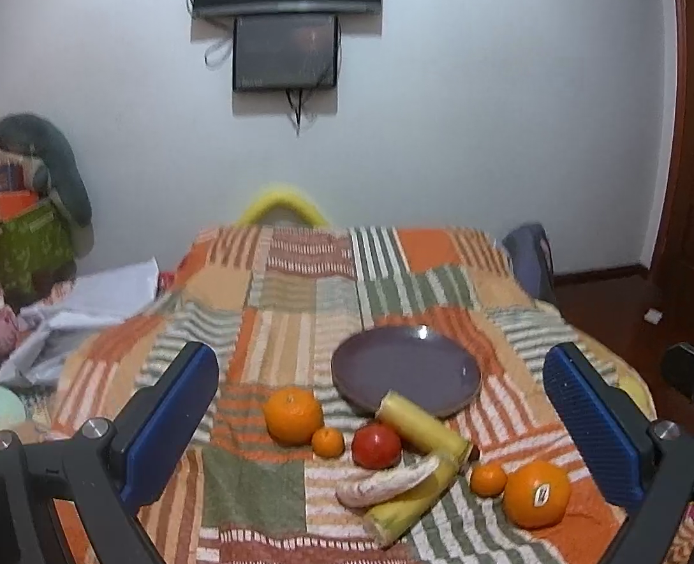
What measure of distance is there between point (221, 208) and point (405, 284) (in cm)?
108.0

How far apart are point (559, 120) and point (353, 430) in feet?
5.719

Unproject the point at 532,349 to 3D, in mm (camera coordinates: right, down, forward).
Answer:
(277, 109, 541)

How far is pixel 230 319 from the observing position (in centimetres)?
61.1

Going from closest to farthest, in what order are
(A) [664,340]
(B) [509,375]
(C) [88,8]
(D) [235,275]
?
1. (B) [509,375]
2. (D) [235,275]
3. (C) [88,8]
4. (A) [664,340]

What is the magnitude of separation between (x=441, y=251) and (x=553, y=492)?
590 mm

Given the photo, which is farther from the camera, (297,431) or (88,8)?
(88,8)

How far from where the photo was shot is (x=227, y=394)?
1.510 feet

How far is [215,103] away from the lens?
1367 mm

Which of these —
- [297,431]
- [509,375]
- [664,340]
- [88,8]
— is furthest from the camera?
[664,340]

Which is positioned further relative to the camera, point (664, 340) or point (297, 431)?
point (664, 340)

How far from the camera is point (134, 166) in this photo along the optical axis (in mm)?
1425

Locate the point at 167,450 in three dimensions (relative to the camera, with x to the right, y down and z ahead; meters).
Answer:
(-0.045, 0.043, 0.085)

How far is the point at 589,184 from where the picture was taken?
66.56 inches

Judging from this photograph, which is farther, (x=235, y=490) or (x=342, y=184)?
(x=342, y=184)

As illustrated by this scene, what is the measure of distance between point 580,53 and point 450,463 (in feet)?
6.271

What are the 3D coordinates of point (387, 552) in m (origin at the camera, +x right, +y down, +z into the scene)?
(0.028, 0.233, 0.276)

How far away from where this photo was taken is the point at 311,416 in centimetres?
40.2

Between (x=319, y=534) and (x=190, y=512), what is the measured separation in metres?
0.117

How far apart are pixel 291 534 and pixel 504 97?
5.619 ft

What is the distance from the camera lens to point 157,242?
1.581 meters

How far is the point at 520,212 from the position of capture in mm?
1714

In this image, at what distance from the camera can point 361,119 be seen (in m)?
1.459
